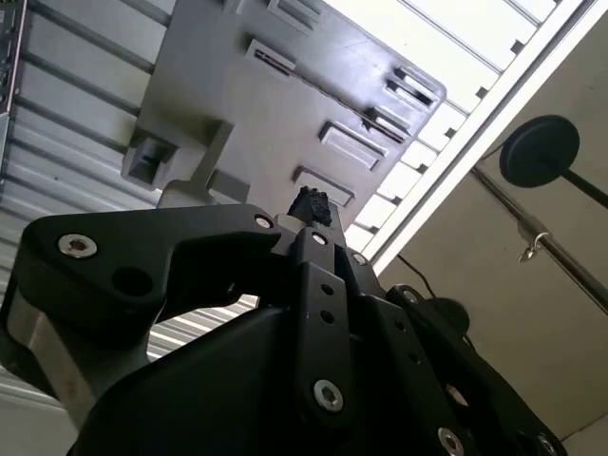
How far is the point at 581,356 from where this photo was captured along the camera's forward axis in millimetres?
1788

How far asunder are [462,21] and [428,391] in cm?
30.4

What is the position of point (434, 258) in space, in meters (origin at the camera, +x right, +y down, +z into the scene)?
(0.498, 0.120, 1.417)

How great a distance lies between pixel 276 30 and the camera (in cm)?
28.1

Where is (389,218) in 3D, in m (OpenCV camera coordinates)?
(0.089, -0.008, 0.384)

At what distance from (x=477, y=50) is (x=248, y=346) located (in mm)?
318

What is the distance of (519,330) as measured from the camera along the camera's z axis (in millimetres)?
1666

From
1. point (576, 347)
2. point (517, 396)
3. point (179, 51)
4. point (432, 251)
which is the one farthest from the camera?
point (576, 347)

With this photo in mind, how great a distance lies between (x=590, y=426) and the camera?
216.2 centimetres

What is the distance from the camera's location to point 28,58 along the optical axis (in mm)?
295

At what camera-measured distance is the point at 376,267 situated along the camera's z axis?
1.362ft

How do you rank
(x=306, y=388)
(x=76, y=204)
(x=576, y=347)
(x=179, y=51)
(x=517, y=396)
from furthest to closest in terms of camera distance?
(x=576, y=347), (x=76, y=204), (x=179, y=51), (x=517, y=396), (x=306, y=388)

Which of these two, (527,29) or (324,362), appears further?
(527,29)

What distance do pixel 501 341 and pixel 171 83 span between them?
6.032ft

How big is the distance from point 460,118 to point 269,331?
31.0 cm

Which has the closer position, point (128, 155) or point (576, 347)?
point (128, 155)

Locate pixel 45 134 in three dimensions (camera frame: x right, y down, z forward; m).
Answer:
(-0.227, -0.082, 0.328)

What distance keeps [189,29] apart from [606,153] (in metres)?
1.411

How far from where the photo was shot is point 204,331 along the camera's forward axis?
465 millimetres

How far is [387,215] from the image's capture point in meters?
0.380

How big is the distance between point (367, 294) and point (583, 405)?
8.597 feet

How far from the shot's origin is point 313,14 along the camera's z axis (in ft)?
0.865

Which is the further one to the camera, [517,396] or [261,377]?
[517,396]
